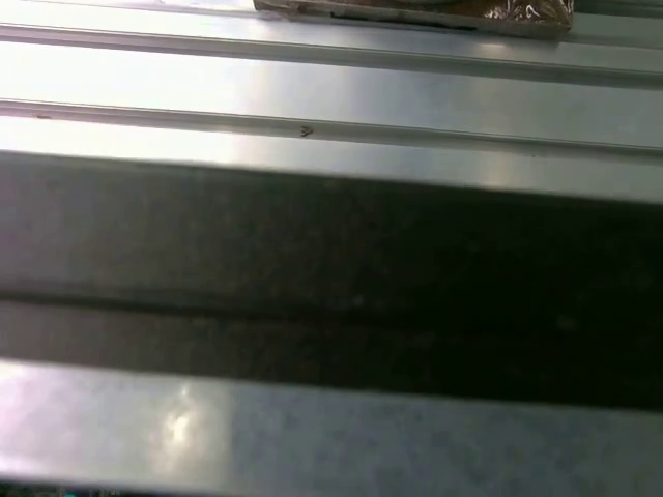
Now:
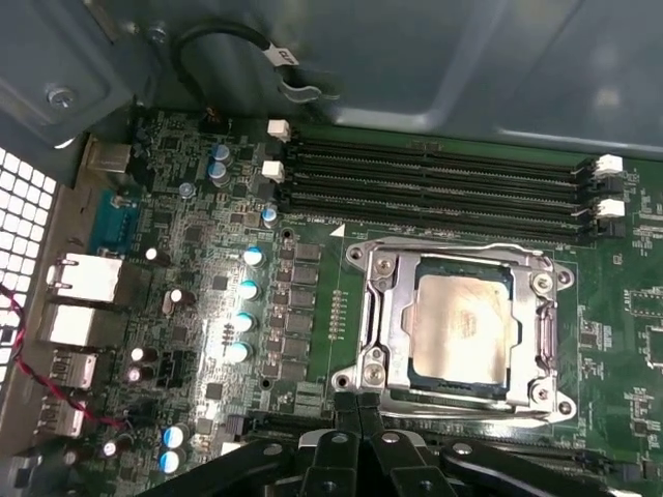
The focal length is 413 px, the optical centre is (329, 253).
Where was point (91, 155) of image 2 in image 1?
out of view
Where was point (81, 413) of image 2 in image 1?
out of view
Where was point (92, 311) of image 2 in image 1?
out of view
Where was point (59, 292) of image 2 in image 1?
out of view
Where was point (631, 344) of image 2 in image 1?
out of view
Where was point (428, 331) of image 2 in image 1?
out of view
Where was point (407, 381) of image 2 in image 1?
out of view
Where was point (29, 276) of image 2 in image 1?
out of view
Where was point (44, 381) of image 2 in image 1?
out of view
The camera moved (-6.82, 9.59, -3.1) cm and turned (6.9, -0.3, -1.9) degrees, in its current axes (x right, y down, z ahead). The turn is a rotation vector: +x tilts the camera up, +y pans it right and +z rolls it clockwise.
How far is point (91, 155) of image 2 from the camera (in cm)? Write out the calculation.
In image 1: out of view, so can't triangulate
Estimated depth ≈ 16.9 cm
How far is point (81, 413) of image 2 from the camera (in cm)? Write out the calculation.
In image 1: out of view, so can't triangulate
Estimated depth ≈ 15.8 cm
